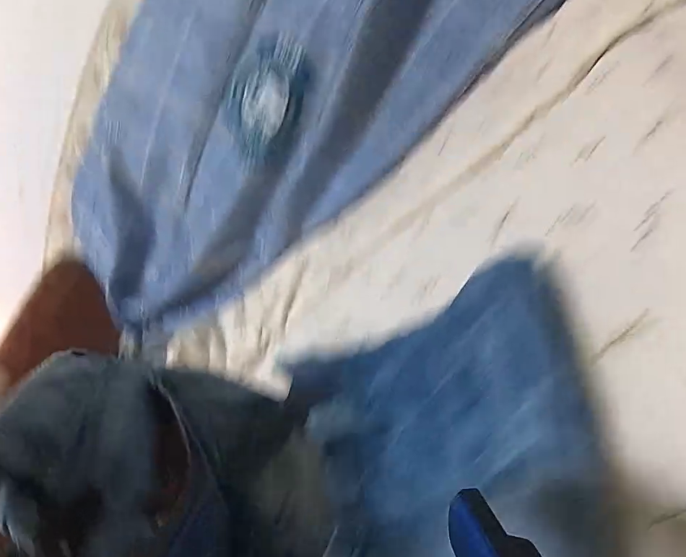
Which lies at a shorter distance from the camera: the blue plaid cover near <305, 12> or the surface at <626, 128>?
surface at <626, 128>

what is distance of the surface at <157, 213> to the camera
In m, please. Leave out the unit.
0.679

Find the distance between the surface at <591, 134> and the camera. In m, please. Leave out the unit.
0.212

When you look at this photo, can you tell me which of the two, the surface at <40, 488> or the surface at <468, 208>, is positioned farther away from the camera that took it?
surface at <468, 208>

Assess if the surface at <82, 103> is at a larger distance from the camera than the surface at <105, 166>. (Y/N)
Y

